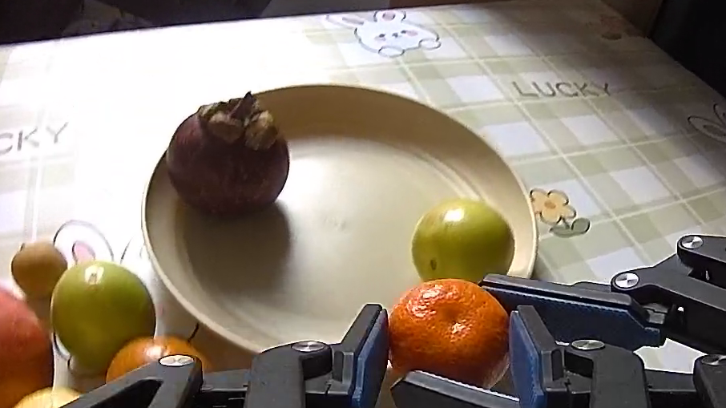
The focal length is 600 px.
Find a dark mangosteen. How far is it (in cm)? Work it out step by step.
Position in the image: (227, 159)
Opposite edges: (212, 103), (242, 216)
Size in the image = sqrt((242 - 212)^2 + (216 - 103)^2) = 117 px
Real size: about 5.5 cm
Depth = focal length * real size / size in the image = 600 * 5.5 / 117 = 28.2 cm
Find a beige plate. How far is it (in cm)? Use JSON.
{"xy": [338, 279], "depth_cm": 28.0}
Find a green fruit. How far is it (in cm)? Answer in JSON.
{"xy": [462, 239], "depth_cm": 26.3}
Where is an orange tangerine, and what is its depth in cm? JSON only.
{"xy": [448, 333], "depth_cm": 15.2}
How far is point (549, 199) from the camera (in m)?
0.36
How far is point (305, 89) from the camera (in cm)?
35.2
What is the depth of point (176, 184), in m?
0.27
